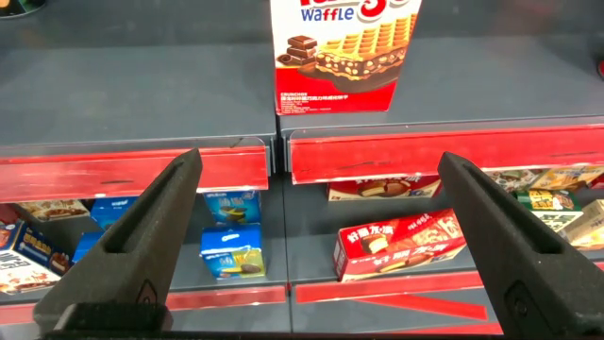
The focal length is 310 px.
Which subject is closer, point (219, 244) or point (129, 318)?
point (129, 318)

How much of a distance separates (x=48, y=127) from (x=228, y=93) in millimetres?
152

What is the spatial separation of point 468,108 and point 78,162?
32.8 centimetres

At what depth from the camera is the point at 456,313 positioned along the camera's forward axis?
22.74 inches

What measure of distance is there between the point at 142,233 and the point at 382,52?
0.197m

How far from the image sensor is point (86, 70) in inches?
11.81

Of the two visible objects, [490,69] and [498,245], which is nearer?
[498,245]

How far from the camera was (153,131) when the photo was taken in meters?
0.254

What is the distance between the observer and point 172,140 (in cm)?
24.9

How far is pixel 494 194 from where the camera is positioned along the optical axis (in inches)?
3.85

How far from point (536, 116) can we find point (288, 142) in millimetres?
215

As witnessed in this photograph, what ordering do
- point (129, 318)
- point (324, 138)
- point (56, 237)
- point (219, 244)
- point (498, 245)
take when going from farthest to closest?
point (56, 237) > point (219, 244) > point (324, 138) > point (498, 245) > point (129, 318)

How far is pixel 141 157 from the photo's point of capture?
245 millimetres

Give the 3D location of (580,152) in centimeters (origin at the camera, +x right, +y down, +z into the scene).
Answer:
(25.1, -1.4, 27.3)

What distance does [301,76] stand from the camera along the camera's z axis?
22.8cm

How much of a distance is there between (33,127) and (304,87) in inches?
9.07

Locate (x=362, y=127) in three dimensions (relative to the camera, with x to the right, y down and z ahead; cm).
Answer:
(5.2, -3.5, 25.5)

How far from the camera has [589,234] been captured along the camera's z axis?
53.8 centimetres

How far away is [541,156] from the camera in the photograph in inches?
10.68

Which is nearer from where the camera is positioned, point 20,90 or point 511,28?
point 20,90

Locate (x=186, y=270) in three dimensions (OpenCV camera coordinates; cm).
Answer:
(-21.6, 19.3, 58.0)

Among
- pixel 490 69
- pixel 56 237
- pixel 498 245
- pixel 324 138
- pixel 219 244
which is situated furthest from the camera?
pixel 56 237

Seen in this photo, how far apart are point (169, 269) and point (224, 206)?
0.502m
